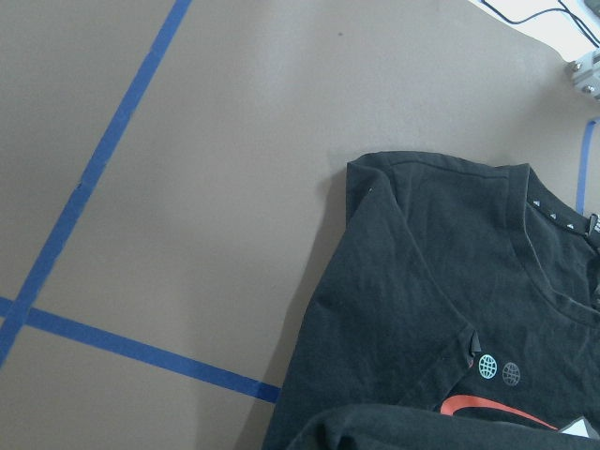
The camera is separated from the point at x=502, y=252 by 0.370 meters.
The distance between the lens and the point at x=487, y=84 is 0.413 meters.
Checking the point at x=369, y=22 against the point at x=233, y=333, the farther from the camera turns out to be the point at x=369, y=22.
From the viewpoint of this photo, the point at x=306, y=174 is 0.326 meters away.
Measured from the camera, the point at x=408, y=92 is 0.378 meters away.
The camera depth at the point at x=537, y=117 is 0.426 meters.
